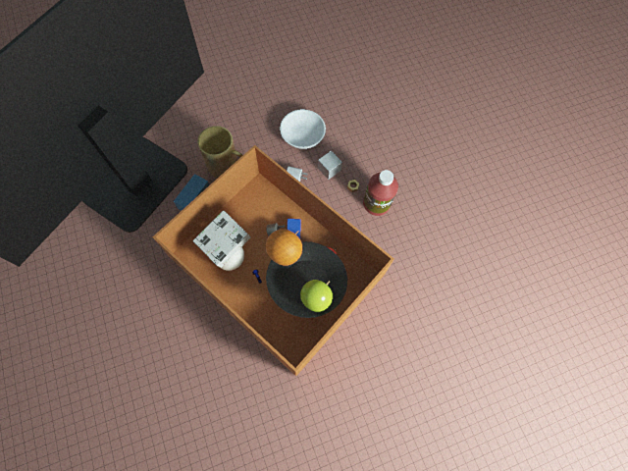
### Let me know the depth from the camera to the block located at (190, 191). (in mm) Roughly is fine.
Looks like 1061 mm.

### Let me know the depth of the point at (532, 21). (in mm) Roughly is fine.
Looks like 1340 mm.

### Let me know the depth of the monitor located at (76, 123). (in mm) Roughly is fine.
Looks like 835 mm.

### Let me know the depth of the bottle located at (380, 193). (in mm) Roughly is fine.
Looks like 1005 mm.

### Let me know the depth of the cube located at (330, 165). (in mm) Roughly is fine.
Looks like 1097 mm.

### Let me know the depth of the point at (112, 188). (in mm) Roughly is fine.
Looks like 1093 mm.

